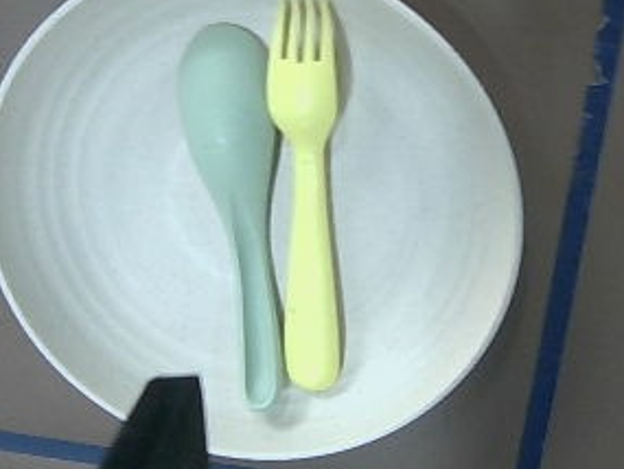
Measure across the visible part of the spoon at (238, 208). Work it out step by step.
Physical span ≈ 14.8 cm
Edges: (215, 24), (264, 407)
Span in pixels = √((264 − 215)² + (407 − 24)²) = 386 px
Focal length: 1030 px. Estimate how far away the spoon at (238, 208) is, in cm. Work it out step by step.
Depth = focal length × physical span / span in pixels = 1030 × 14.8 / 386 = 39.5 cm
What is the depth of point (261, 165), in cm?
37.8
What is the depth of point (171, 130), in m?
0.39
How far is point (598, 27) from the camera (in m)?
0.37
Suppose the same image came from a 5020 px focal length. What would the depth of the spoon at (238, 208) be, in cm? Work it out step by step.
Depth = focal length × physical span / span in pixels = 5020 × 14.8 / 386 = 192.5 cm
